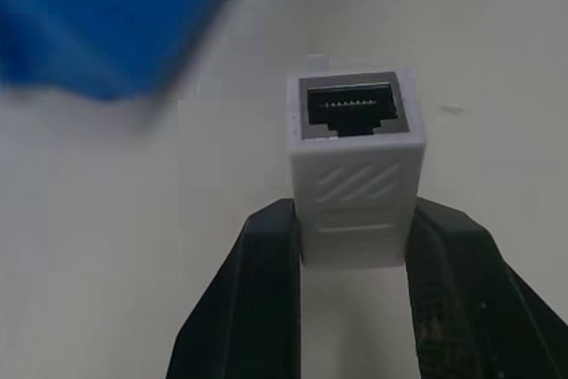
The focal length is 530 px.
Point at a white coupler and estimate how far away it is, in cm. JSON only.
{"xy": [356, 171], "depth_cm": 8.2}
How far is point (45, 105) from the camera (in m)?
0.18
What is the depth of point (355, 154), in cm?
7.9
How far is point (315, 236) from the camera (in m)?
0.09
